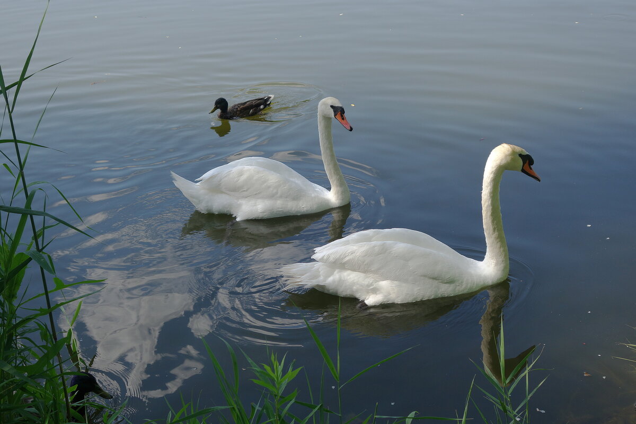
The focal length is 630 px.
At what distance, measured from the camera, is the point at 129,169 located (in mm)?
8227

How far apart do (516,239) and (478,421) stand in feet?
8.63

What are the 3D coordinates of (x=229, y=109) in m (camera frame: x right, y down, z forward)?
(-1.47, -1.70, 10.46)

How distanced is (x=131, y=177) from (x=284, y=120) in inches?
122

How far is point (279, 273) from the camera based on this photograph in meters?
5.58

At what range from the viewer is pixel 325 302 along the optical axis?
5289 millimetres

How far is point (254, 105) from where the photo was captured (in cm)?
1048

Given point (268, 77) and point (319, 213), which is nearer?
point (319, 213)

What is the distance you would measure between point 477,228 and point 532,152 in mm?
2215

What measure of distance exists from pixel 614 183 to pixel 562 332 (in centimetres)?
297

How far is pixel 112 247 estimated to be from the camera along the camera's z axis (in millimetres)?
6297

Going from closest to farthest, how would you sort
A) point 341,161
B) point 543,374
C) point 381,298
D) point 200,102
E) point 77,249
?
point 543,374, point 381,298, point 77,249, point 341,161, point 200,102

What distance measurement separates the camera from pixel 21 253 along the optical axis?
3.00 metres

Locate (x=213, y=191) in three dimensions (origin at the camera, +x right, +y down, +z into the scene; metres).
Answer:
(-1.19, -0.24, 7.13)

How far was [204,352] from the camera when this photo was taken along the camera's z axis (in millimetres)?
4633

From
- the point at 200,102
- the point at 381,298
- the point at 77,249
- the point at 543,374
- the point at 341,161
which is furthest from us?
the point at 200,102

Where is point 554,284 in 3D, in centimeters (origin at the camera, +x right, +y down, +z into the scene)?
(202, 62, 535)

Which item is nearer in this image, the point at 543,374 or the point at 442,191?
the point at 543,374

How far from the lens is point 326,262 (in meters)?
5.21

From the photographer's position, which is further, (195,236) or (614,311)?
(195,236)

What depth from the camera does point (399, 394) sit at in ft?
13.6

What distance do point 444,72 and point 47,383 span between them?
9.62m

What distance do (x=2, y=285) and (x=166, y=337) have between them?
211cm
